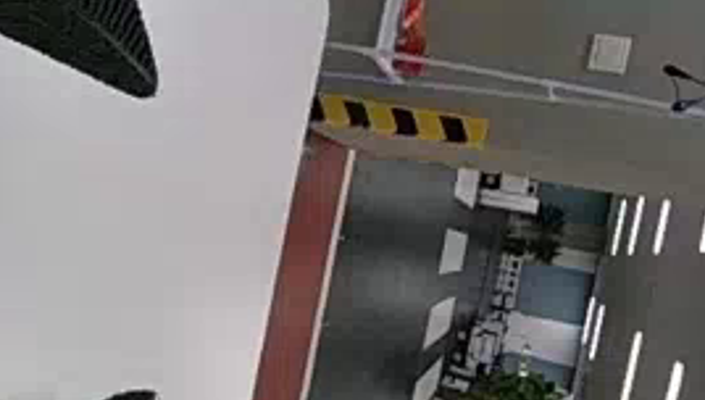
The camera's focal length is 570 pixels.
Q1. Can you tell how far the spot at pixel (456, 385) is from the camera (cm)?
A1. 872.0 centimetres.

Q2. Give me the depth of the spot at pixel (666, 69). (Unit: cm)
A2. 178.8 centimetres.

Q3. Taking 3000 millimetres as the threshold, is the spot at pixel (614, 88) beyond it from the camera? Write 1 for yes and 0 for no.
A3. 0

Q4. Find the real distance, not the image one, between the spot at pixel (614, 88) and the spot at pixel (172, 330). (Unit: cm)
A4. 183.3 centimetres.

